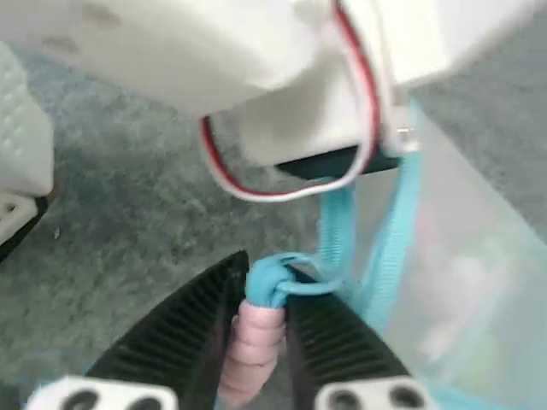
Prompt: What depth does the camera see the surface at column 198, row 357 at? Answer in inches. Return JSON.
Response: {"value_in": 3}

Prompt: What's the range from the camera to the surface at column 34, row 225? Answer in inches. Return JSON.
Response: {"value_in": 8}

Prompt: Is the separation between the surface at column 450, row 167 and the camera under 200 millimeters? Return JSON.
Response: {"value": false}

